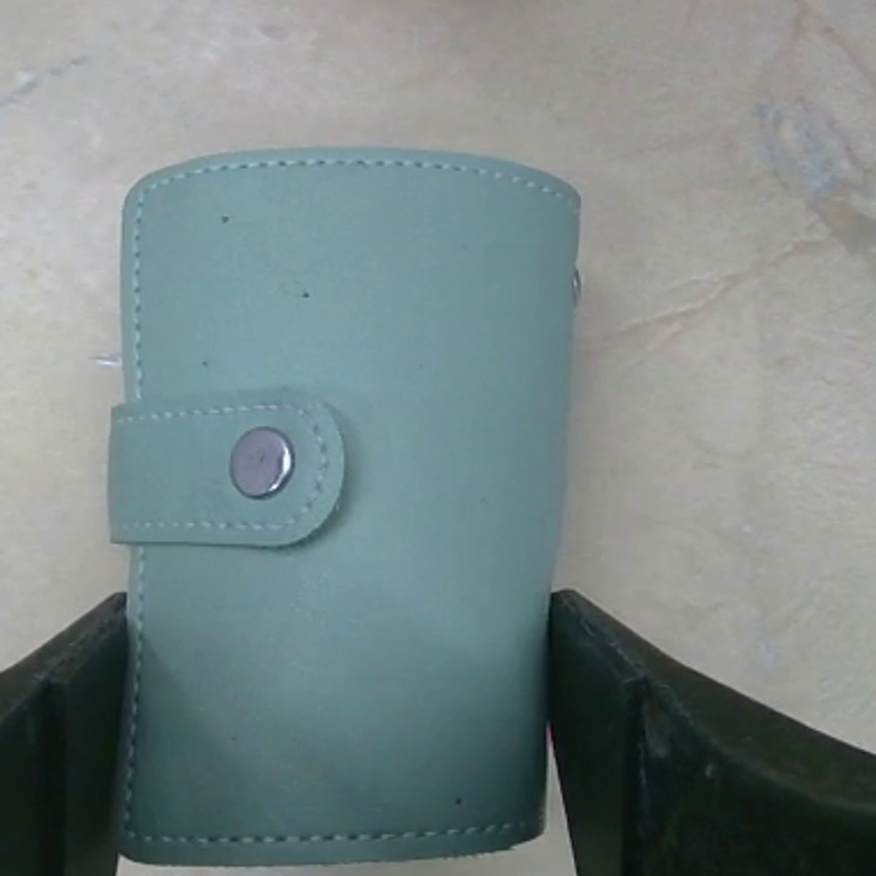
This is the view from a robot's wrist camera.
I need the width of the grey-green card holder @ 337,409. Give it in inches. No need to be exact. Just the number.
3
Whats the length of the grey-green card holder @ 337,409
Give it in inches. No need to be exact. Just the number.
4
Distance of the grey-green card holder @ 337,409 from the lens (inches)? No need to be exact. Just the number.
5
